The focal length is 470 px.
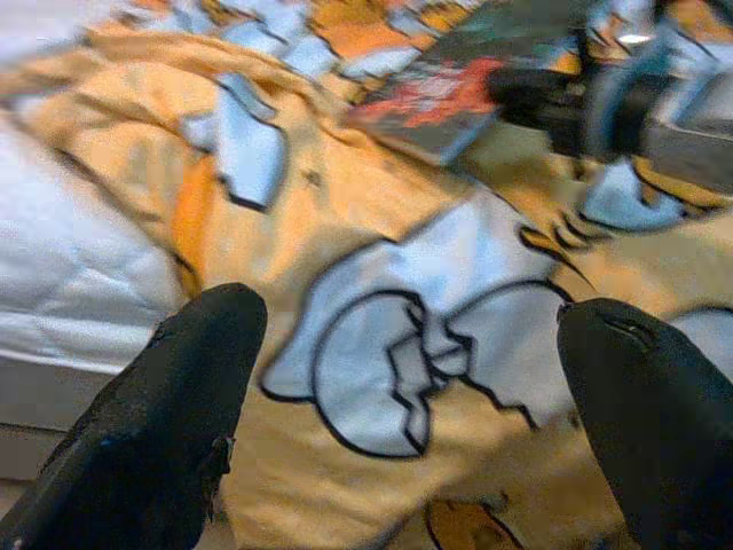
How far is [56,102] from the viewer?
1.367 ft

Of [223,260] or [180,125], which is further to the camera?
[180,125]

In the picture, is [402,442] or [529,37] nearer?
[402,442]

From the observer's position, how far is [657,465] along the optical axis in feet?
0.232

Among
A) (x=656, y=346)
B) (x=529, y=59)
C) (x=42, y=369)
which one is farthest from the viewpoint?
(x=42, y=369)

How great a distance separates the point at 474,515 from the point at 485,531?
2.1 cm

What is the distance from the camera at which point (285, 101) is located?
0.431 meters

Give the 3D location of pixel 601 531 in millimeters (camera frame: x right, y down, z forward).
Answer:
(226, 249, 459)

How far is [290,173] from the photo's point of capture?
36.0 centimetres

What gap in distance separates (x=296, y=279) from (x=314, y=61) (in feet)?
1.171

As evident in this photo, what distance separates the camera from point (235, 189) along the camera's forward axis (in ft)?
1.094

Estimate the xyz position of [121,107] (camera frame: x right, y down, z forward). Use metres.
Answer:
(-0.209, -0.142, 0.393)

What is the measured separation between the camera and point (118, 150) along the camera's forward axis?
1.270 ft

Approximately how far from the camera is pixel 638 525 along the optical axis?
0.073m

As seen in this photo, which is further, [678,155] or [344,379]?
[344,379]

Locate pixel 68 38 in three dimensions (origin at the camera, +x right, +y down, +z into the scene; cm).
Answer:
(-28.7, -22.6, 44.5)

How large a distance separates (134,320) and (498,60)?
1.261 feet

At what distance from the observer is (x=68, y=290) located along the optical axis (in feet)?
1.370

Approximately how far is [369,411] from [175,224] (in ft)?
0.674

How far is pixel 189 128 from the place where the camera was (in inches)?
14.67

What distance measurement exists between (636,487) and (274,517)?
0.358 m

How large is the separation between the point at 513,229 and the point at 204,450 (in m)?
0.309

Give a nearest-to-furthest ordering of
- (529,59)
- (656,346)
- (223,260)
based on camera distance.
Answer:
(656,346), (223,260), (529,59)
